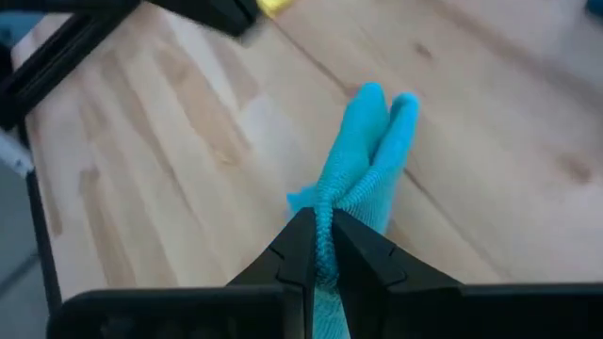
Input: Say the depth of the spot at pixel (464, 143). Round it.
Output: Approximately 23 cm.
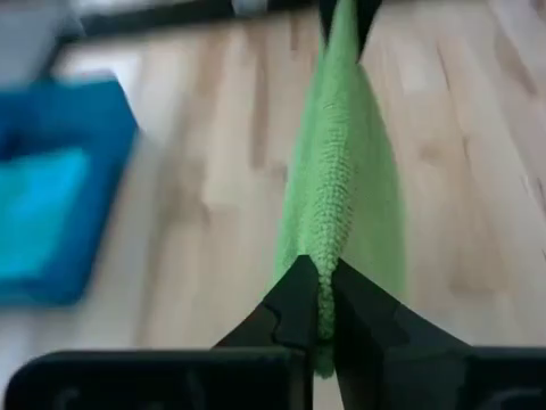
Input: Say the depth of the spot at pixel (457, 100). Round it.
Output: Approximately 39 cm.
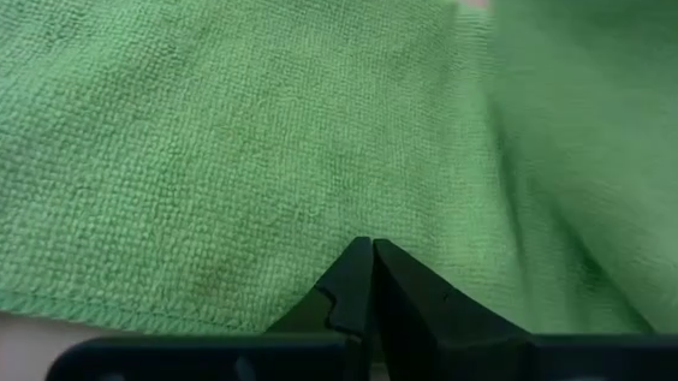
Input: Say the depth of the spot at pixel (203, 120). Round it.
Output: Approximately 11 cm.
